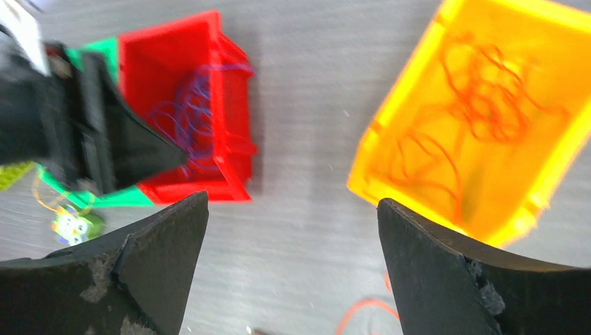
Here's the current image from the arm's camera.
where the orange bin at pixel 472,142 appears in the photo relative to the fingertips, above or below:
above
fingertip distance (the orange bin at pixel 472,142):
8.2 inches
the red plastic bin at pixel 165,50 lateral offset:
5.6 inches to the left
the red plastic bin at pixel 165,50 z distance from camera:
12.9 inches
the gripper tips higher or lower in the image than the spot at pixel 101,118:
lower
